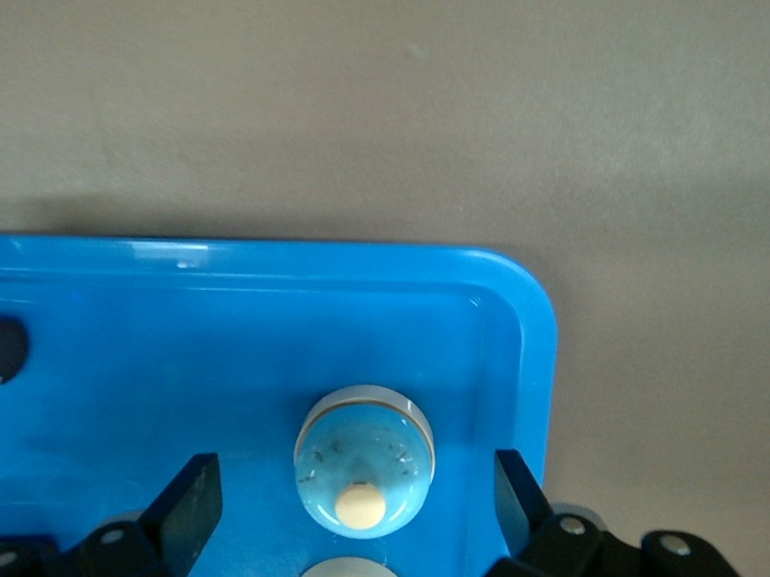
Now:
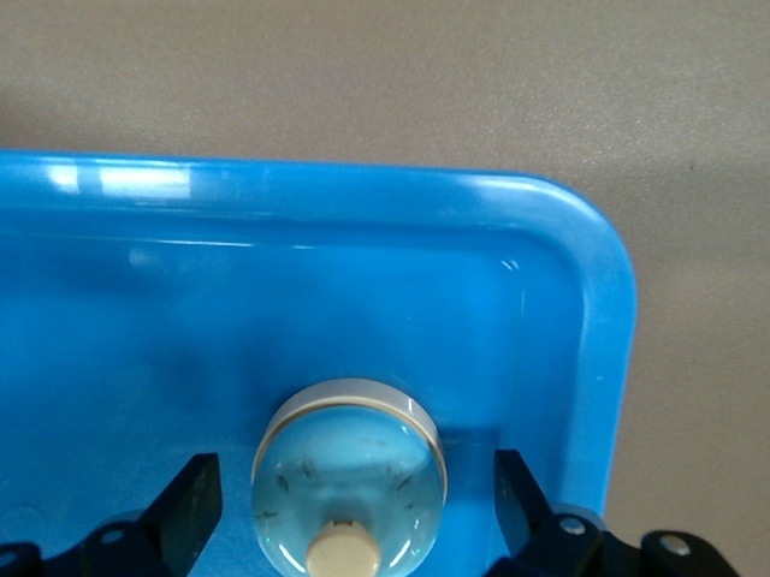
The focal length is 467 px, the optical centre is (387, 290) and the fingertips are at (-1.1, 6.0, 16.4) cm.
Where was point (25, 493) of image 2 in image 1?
[124, 470]
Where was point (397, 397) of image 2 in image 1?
[396, 397]
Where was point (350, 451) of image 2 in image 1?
[364, 435]
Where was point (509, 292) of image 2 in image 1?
[474, 322]
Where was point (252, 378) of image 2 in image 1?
[292, 385]
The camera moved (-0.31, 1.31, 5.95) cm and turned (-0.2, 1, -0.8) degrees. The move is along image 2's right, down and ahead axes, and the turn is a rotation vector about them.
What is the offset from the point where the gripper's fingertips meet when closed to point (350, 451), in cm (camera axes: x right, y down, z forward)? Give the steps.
Match in image 1: (364, 435)
Lens distortion: small
With the camera's turn undone = (364, 435) rotated by (0.2, -1, 0.8) degrees = (354, 433)
Parallax in y = 433 − 451 = -18 px
Pixels from centre = 433 − 290 = 143 px
Depth = (focal length × move down − pixels from centre × move ahead) / parallax = (467 × 1.31 − 143 × 5.95) / (-18) = (611.77 − 850.85) / (-18) = -239.08 / (-18) = 13.3 cm
Right of the camera = (x − centre x) × depth / focal length = (350 − 387) × 13.3 / 467 = -1.1 cm
Down from the camera = (y − centre y) × depth / focal length = (451 − 290) × 13.3 / 467 = 4.6 cm
From the fingertips = (right, down, depth) − fingertips = (-1.1, 4.6, 13.3) − (-1.1, 6.0, 16.4) = (0.0, -1.4, -3.1) cm
If I closed now, would that point be between the fingertips? maybe
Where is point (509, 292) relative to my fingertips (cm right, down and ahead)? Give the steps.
Match in image 1: (474, 322)
Lens distortion: small
With the camera's turn undone = (474, 322) rotated by (0.2, -1, 0.8) degrees = (465, 321)
Parallax in x = 465 − 509 = -44 px
Pixels from centre = 465 − 387 = 78 px
Depth = (focal length × move right − pixels from centre × move ahead) / parallax = (467 × (-0.31) − 78 × 5.95) / (-44) = (-144.77 − 464.1) / (-44) = -608.87 / (-44) = 13.8 cm
Right of the camera = (x − centre x) × depth / focal length = (509 − 387) × 13.8 / 467 = 3.6 cm
Down from the camera = (y − centre y) × depth / focal length = (292 − 290) × 13.8 / 467 = 0.1 cm
From the fingertips = (right, down, depth) − fingertips = (3.6, 0.1, 13.8) − (-1.1, 6.0, 16.4) = (4.7, -5.9, -2.6) cm
If I closed now, would that point be between the fingertips? no
